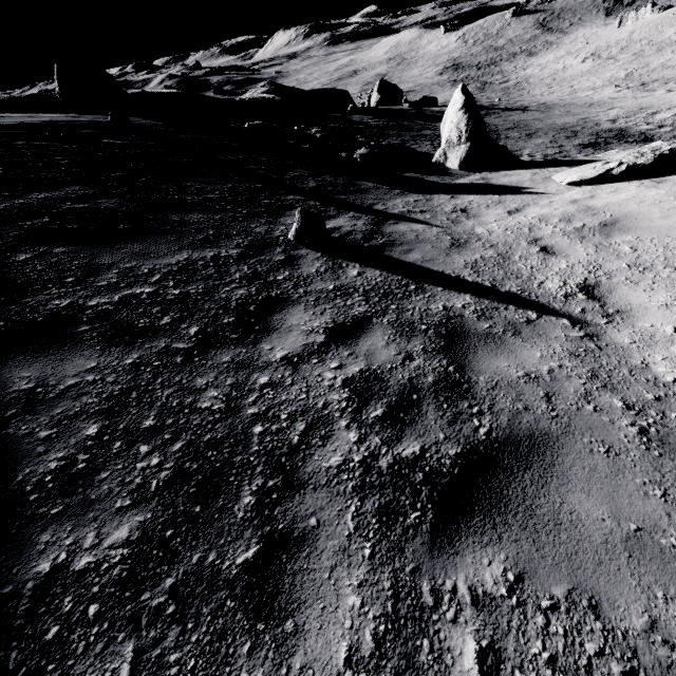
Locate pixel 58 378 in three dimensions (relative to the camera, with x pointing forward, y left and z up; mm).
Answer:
(2777, 2296, -334)

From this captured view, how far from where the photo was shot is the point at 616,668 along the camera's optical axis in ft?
5.09

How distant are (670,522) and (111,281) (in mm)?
5518

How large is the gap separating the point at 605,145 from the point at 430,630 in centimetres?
2532

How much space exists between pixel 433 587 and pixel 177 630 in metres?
1.29

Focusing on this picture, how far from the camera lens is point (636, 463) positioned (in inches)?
95.9

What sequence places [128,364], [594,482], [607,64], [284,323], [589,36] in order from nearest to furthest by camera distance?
[594,482]
[128,364]
[284,323]
[607,64]
[589,36]

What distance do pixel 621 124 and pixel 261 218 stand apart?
29.6m

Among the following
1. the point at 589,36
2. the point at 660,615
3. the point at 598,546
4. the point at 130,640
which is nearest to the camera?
the point at 130,640

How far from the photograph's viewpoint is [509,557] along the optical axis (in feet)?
6.29

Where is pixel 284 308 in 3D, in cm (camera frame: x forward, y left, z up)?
(402, 63, 35)

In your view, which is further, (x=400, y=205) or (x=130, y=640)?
(x=400, y=205)

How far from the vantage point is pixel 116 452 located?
7.59ft

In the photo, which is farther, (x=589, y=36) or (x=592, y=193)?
(x=589, y=36)

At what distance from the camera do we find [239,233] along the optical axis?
5.84m

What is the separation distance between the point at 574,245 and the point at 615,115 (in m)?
31.1

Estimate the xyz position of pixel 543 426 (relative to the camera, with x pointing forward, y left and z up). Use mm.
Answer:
(2693, -1637, -703)

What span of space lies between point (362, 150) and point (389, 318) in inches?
459

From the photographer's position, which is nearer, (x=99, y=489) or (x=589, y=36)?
(x=99, y=489)

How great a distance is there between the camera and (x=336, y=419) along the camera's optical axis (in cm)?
270

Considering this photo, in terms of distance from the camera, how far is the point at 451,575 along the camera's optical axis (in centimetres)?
184

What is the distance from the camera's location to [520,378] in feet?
10.3

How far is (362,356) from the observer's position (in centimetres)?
335
